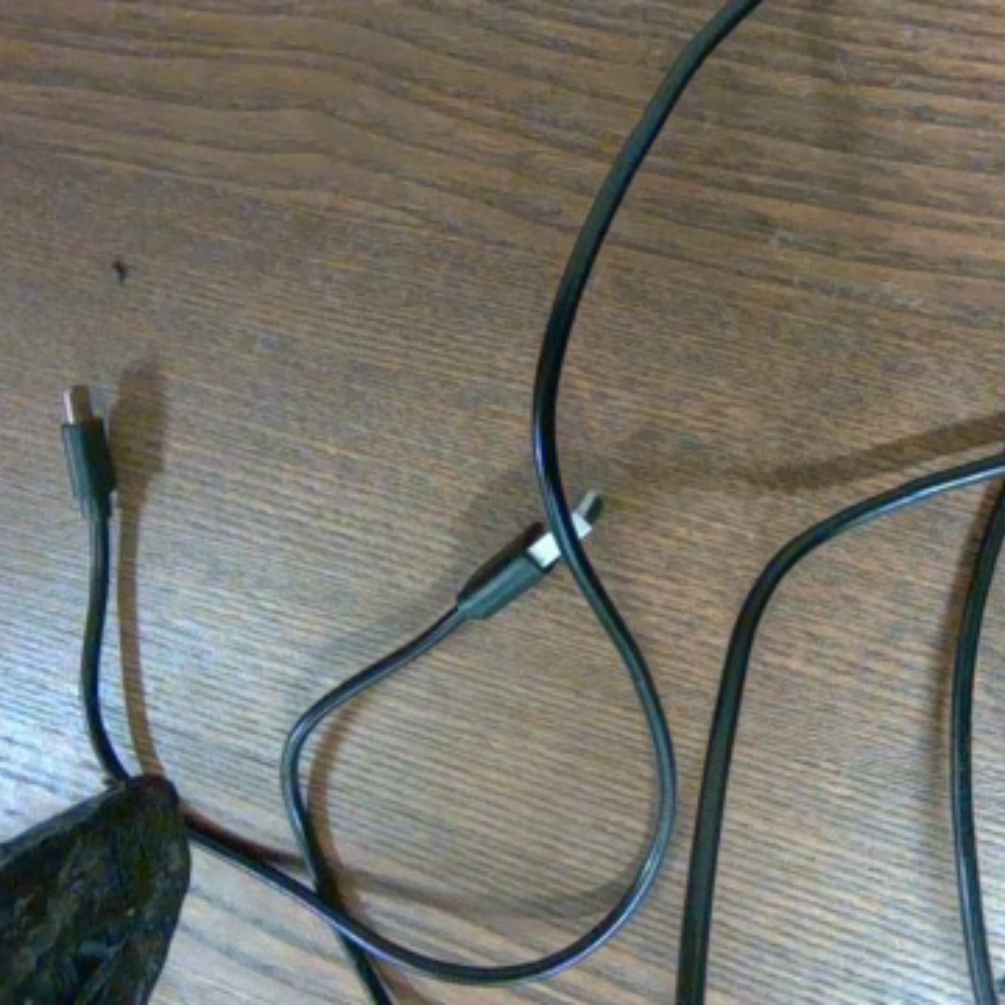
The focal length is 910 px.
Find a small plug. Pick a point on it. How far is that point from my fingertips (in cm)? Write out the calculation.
Where the fingertips would meet: at (626, 832), depth ~ 9.5 cm
Small plug: at (82, 434), depth ~ 18.8 cm
Forward = object depth - fingertip depth = 18.8 - 9.5 = 9.3 cm
Right of the fingertips ~ -11.4 cm
Down from the fingertips ~ -4.8 cm
Straight-line distance = sqrt(forward**2 + right**2 + down**2) = sqrt(9.3**2 + (-11.4)**2 + (-4.8)**2) = 15.5 cm
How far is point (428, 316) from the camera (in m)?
0.176
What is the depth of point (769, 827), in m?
0.169
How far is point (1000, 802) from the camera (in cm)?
16.0
